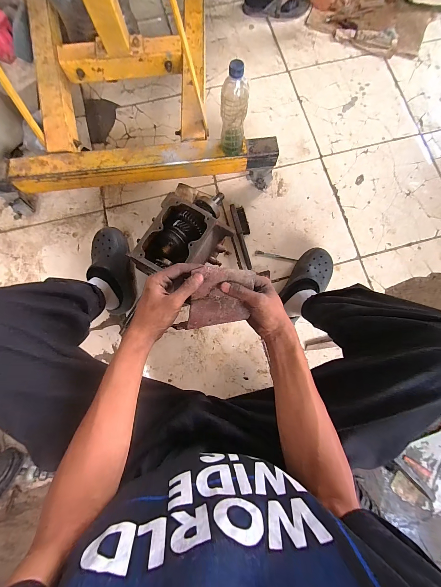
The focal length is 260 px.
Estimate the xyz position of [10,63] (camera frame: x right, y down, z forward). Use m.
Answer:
(-0.829, -0.911, 1.020)

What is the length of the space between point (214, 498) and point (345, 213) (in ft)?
3.052

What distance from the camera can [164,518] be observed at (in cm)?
25.5

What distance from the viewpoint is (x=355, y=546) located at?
0.746 feet

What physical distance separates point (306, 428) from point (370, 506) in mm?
410

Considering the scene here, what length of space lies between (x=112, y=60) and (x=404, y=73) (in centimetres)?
110.6

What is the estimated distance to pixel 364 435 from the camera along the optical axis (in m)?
0.383

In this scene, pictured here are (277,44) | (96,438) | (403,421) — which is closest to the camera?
(96,438)

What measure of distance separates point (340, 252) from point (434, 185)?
0.441m

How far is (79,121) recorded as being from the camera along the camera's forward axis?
95.7 cm

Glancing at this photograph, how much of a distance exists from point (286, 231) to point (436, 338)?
61.4 cm

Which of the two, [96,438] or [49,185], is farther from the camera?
[49,185]

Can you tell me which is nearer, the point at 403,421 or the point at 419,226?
the point at 403,421

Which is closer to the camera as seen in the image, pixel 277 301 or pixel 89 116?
pixel 277 301

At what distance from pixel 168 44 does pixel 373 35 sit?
2.740 ft

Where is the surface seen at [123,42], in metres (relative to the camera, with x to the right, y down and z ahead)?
(-0.293, -0.758, 0.778)

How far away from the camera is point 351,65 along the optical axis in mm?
1032

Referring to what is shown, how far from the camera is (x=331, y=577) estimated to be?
0.208m

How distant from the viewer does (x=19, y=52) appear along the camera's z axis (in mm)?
992

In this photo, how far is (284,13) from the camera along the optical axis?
3.493ft

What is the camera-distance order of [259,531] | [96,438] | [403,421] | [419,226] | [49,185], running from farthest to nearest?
[419,226] > [49,185] > [403,421] > [96,438] > [259,531]

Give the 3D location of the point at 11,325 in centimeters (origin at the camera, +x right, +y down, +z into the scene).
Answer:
(-29.2, 4.5, 36.1)

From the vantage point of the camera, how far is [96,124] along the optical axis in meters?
0.987
